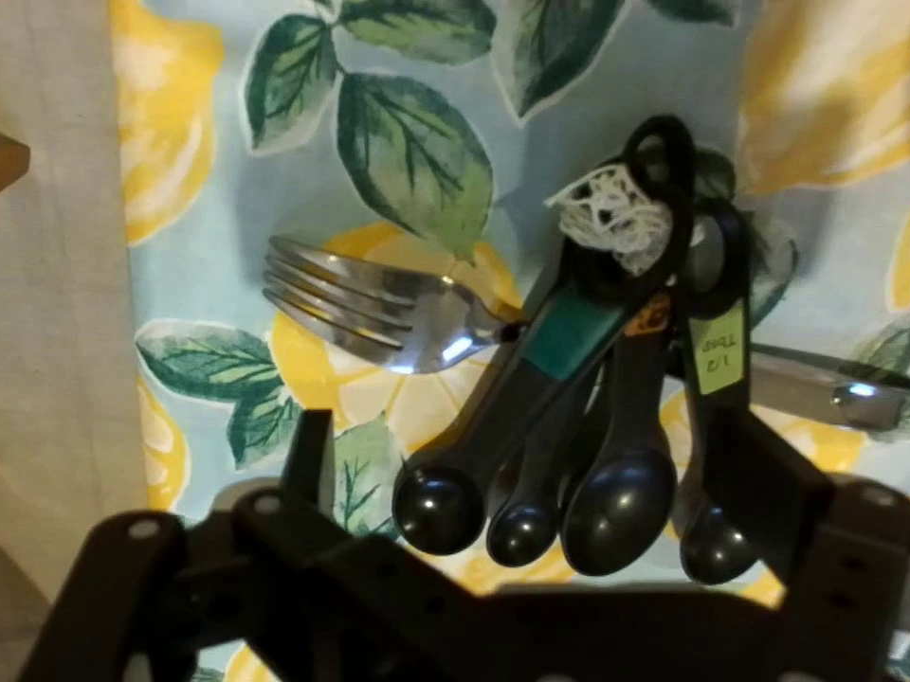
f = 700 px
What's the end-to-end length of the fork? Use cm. 6.8 centimetres
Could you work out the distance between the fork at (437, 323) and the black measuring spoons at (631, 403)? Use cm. 6.2 centimetres
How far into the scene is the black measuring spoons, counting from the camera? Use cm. 20.0 centimetres
